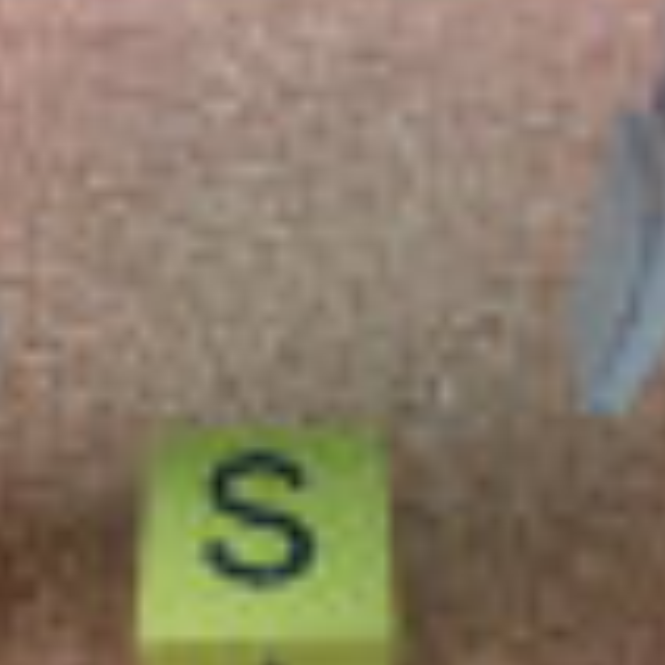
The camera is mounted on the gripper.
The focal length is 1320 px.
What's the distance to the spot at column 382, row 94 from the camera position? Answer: Its depth is about 29.4 centimeters.
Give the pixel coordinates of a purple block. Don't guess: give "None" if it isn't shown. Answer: None
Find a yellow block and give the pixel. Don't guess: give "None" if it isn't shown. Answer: column 269, row 595
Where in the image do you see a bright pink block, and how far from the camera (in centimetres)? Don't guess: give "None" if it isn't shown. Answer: None
